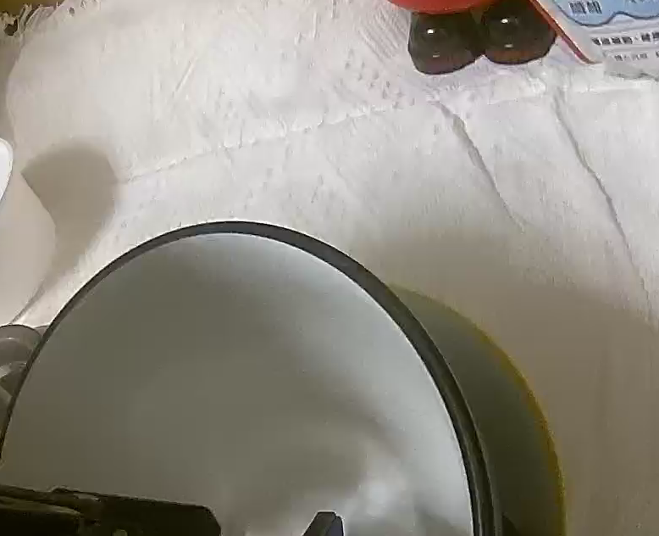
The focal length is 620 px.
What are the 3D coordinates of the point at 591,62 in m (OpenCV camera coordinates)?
(0.133, -0.113, 0.301)

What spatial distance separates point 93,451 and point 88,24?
1.410ft

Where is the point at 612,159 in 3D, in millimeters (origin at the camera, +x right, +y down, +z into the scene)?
(128, -54, 268)

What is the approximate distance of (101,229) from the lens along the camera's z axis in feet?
1.379

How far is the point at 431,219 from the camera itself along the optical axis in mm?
293

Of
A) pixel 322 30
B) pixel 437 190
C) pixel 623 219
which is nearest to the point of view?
pixel 623 219

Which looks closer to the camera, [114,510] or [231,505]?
[114,510]

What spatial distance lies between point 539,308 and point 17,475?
0.642 ft

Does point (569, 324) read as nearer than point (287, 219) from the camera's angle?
Yes

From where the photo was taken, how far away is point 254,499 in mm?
159

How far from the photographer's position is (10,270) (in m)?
0.389

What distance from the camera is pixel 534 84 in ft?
1.043

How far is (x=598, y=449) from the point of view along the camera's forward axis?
0.648ft

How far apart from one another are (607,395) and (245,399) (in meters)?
0.132

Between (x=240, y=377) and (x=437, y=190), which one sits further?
(x=437, y=190)

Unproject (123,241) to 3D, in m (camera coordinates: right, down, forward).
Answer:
(-0.135, -0.021, 0.400)

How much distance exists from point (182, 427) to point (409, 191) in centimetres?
18.8

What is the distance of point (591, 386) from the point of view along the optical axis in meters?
0.213

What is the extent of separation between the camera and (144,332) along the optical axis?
147 mm

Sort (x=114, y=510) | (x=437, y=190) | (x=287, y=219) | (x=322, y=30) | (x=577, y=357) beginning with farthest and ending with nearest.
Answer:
(x=322, y=30), (x=287, y=219), (x=437, y=190), (x=577, y=357), (x=114, y=510)

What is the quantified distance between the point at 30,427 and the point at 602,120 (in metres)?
0.274

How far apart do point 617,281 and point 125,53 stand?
387mm

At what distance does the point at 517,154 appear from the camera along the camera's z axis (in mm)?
294
